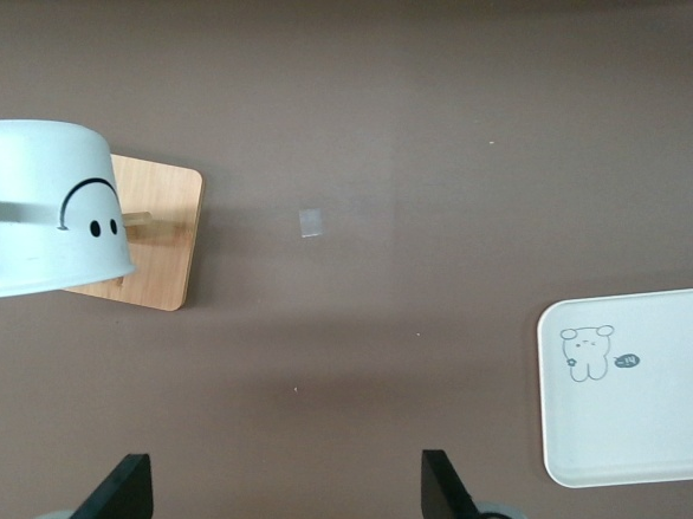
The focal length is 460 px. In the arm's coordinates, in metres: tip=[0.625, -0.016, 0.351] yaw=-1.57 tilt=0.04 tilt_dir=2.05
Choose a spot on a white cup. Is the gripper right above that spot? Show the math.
White cup: pixel (47, 231)
Going straight down, the gripper lands at: (321, 309)
Error right in the image: about -0.135 m
Error up in the image: about 0.087 m
Image right, in the arm's axes = (cos(yaw), sin(yaw)) = (cos(-1.57), sin(-1.57)) = (0.001, -1.000)
Image up, in the arm's axes = (-sin(yaw), cos(yaw)) = (1.000, 0.001)
Move = error right * image right + error up * image up = -0.135 * (0.001, -1.000) + 0.087 * (1.000, 0.001) = (0.087, 0.135) m
Target = tip + move = (0.625, -0.016) + (0.087, 0.135) = (0.712, 0.119) m
Length of the move = sqrt(0.087^2 + 0.135^2) = 0.161 m
Lined up (within 0.02 m)? 0.161 >= 0.02, so no
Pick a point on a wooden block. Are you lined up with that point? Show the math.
Wooden block: pixel (161, 189)
Going straight down, the gripper lands at: (321, 309)
Error right in the image: about -0.176 m
Error up in the image: about 0.138 m
Image right, in the arm's axes = (cos(yaw), sin(yaw)) = (cos(-1.57), sin(-1.57)) = (0.001, -1.000)
Image up, in the arm's axes = (-sin(yaw), cos(yaw)) = (1.000, 0.001)
Move = error right * image right + error up * image up = -0.176 * (0.001, -1.000) + 0.138 * (1.000, 0.001) = (0.138, 0.176) m
Target = tip + move = (0.625, -0.016) + (0.138, 0.176) = (0.763, 0.160) m
Length of the move = sqrt(0.138^2 + 0.176^2) = 0.224 m
Lined up (within 0.02 m)? 0.224 >= 0.02, so no
